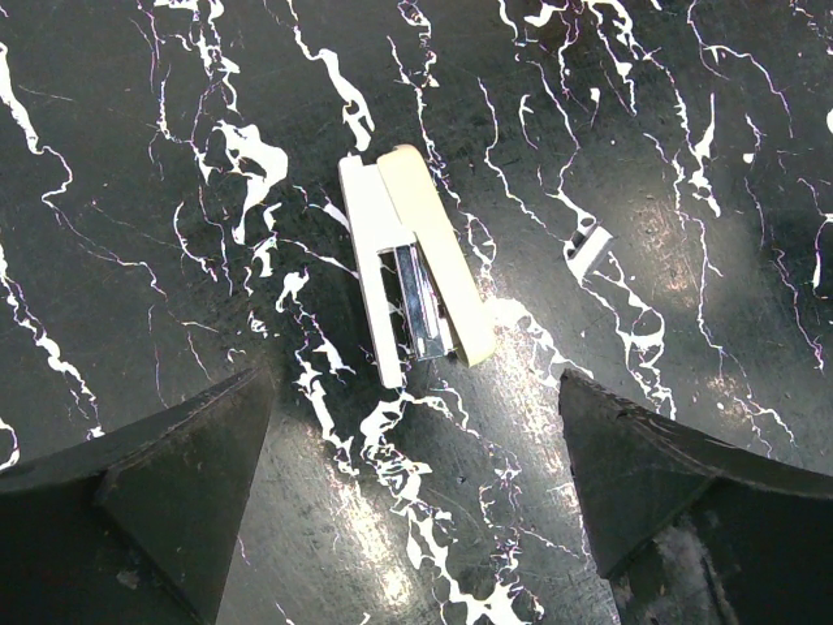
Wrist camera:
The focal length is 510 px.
remaining stroke from the jaw tips to the cream-topped stapler at (397, 215): 0.09 m
